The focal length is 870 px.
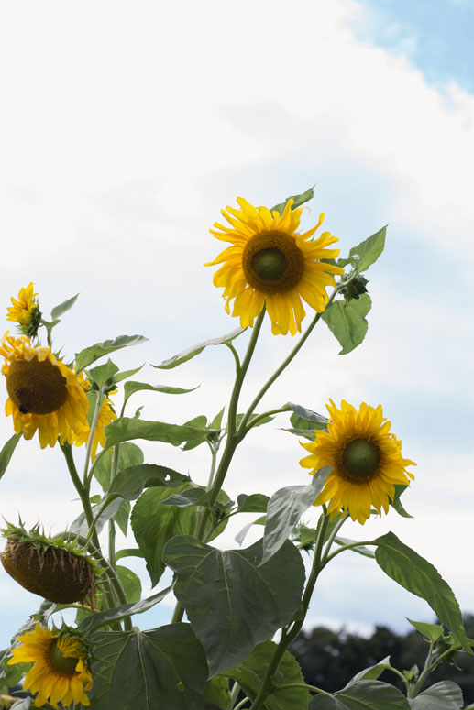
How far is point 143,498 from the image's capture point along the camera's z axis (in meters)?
1.17

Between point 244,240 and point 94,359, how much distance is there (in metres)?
0.25

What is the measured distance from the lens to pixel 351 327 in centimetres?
126

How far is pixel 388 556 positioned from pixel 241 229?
460 mm

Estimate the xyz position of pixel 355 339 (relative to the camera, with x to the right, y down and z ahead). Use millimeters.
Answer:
(171, -23, 1261)

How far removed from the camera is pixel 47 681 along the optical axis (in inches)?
39.8

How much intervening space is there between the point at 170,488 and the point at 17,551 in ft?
0.78

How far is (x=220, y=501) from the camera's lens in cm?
130

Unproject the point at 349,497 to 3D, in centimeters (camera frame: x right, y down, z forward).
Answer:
(14, 17, 106)

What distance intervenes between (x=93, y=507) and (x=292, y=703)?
40cm

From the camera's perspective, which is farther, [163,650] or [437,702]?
[437,702]

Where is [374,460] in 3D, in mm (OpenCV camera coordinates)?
(165, 126, 1053)

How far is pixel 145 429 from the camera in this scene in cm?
116

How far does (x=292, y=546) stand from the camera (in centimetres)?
100

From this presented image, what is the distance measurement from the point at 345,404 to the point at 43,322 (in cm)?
44

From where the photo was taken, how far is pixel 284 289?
114cm

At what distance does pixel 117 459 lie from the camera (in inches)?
52.2

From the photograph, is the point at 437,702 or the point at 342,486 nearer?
the point at 342,486

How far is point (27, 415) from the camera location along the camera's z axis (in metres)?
1.17

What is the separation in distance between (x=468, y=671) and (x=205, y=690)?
5.15 m

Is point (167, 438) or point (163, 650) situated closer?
point (163, 650)
